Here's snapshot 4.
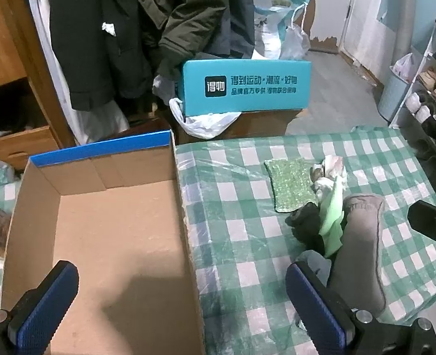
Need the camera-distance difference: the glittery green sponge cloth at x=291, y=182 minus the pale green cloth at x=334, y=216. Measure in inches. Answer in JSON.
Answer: {"value_in": 2.4}
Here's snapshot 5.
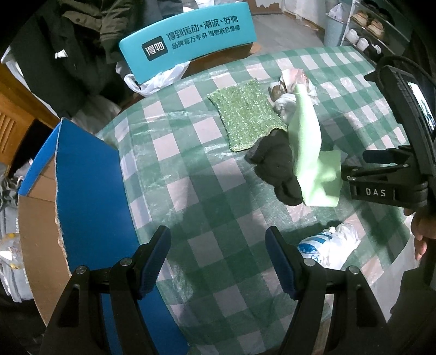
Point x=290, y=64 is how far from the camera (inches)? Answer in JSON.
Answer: {"value_in": 8.7}
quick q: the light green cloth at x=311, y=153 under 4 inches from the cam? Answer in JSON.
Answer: {"value": false}
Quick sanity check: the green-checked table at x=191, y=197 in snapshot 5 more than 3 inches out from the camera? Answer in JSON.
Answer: {"value": true}
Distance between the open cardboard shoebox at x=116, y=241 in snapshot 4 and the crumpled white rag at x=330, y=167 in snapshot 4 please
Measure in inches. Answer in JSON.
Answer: {"value_in": 15.5}
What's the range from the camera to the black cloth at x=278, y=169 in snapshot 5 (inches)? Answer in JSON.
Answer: {"value_in": 6.5}
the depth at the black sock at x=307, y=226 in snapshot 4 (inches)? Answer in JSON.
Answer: {"value_in": 14.4}
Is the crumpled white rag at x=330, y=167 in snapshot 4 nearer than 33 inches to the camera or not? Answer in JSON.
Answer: {"value": true}
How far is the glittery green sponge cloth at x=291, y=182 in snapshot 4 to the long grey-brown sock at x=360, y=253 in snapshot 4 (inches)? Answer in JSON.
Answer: {"value_in": 6.7}
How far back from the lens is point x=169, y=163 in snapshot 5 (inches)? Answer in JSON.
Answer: {"value_in": 8.1}
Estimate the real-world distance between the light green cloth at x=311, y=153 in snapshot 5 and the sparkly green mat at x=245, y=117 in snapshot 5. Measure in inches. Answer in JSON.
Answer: {"value_in": 3.7}
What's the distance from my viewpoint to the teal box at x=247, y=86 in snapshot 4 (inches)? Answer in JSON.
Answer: {"value_in": 23.1}
